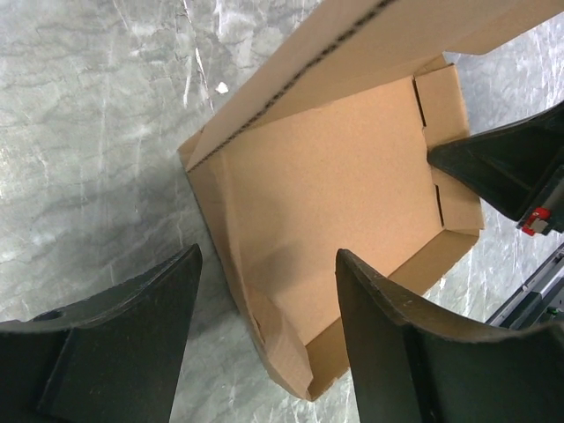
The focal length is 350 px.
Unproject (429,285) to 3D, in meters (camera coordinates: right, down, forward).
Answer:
(0.102, 0.049, 0.235)

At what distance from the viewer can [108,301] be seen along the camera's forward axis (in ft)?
0.282

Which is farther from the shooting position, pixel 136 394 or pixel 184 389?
pixel 184 389

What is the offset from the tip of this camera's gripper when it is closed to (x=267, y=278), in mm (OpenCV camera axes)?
(-1, 18, 41)

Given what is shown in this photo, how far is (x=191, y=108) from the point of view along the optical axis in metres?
0.166

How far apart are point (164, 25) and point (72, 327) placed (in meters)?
0.145

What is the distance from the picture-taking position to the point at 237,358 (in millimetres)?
185

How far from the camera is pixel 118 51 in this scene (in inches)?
5.78

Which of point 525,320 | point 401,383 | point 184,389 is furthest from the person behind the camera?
point 525,320

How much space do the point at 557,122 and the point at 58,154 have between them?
25.7 centimetres

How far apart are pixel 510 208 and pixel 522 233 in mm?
206

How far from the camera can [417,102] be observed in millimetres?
264

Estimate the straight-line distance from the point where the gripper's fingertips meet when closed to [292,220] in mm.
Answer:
53

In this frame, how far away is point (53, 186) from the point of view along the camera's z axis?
0.443 feet

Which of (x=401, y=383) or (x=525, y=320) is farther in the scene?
(x=525, y=320)

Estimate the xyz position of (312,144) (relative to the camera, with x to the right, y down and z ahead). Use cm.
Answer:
(1.9, -4.1, 20.6)

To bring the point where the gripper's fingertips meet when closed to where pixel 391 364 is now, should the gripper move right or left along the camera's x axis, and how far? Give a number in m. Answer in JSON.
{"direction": "right", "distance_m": 0.030}

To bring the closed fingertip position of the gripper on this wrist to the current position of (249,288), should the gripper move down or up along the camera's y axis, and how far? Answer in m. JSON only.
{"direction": "down", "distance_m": 0.022}

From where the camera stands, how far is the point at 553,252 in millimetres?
457

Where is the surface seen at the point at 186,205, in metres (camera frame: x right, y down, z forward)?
(-0.046, -0.004, 0.166)

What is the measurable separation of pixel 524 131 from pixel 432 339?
219mm

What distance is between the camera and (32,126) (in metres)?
0.130

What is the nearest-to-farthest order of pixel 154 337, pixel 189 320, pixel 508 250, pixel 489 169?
pixel 154 337
pixel 189 320
pixel 489 169
pixel 508 250

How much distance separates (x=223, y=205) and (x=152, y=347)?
88 mm

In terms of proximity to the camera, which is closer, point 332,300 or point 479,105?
point 332,300

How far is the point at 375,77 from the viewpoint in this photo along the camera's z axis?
202 mm

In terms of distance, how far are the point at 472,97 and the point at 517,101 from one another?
101 millimetres
